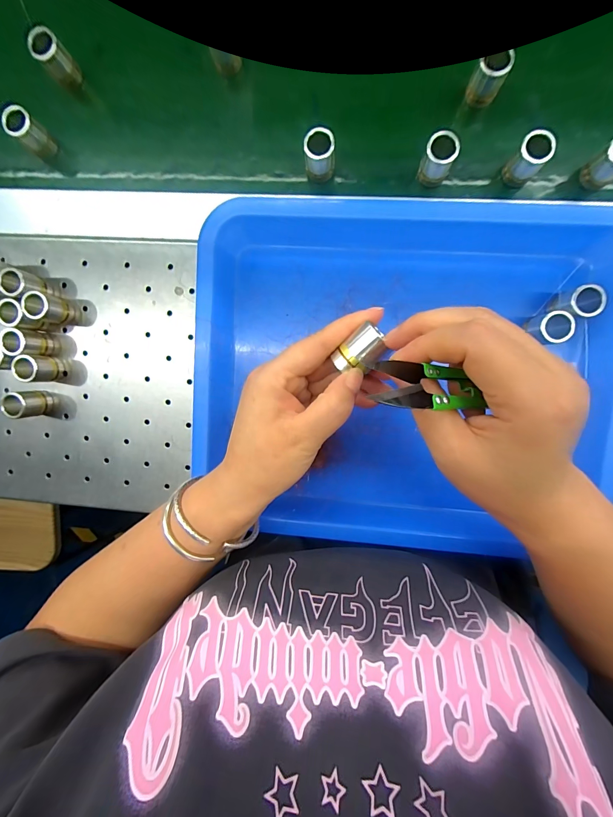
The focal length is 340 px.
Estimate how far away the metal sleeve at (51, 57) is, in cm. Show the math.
Opposite edges: (31, 28), (78, 89)
Actual size ≈ 6.3 cm
Apparent size = sqrt((78 - 31)^2 + (89 - 28)^2) = 77 px
Distance from the camera = focal length * actual size / apparent size = 340 * 6.3 / 77 = 27.8 cm
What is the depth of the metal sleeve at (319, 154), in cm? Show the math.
Opposite edges: (319, 126), (319, 183)
Actual size ≈ 4.4 cm
Apparent size = 183 - 126 = 57 px
Distance from the camera = focal length * actual size / apparent size = 340 * 4.4 / 57 = 26.2 cm
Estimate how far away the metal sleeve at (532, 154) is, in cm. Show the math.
Opposite edges: (549, 130), (510, 187)
Actual size ≈ 5.2 cm
Apparent size = sqrt((549 - 510)^2 + (187 - 130)^2) = 69 px
Distance from the camera = focal length * actual size / apparent size = 340 * 5.2 / 69 = 25.6 cm
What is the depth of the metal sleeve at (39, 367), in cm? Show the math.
Opposite edges: (10, 369), (67, 369)
Actual size ≈ 5.0 cm
Apparent size = 67 - 10 = 57 px
Distance from the camera = focal length * actual size / apparent size = 340 * 5.0 / 57 = 29.8 cm
